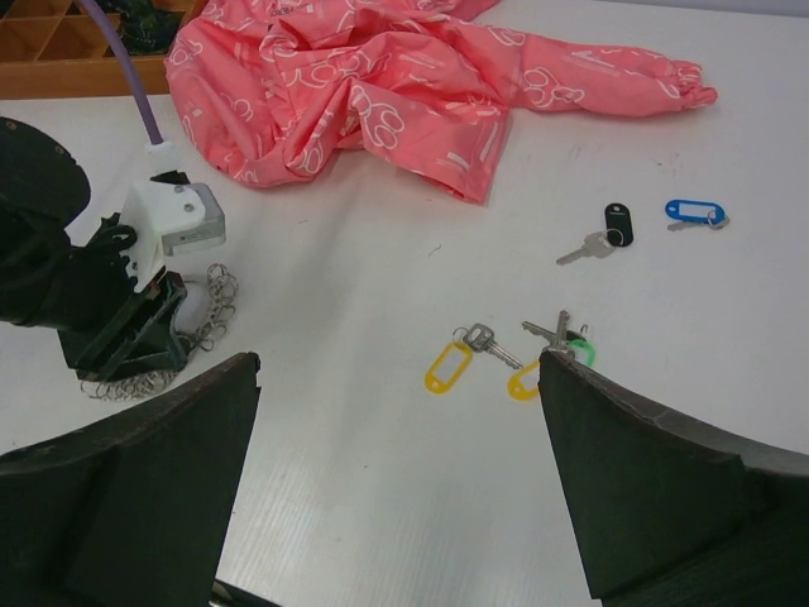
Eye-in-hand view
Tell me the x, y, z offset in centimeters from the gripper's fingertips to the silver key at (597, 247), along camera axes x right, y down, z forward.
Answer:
[17.4, -6.8, 28.9]
